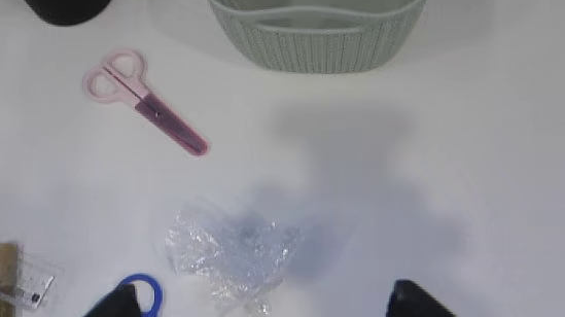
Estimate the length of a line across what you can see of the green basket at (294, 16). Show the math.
Real size ≈ 12.7 cm
Edges: (217, 18), (417, 18)
Size in pixels = 417 - 217 = 200 px
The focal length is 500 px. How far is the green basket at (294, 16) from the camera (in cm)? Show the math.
Distance from the camera = focal length * real size / size in pixels = 500 * 12.7 / 200 = 31.8 cm
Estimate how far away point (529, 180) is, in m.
0.350
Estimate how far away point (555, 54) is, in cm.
37.6
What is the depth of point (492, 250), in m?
0.339
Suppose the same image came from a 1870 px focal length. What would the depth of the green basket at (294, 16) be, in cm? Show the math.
Distance from the camera = focal length * real size / size in pixels = 1870 * 12.7 / 200 = 118.7 cm
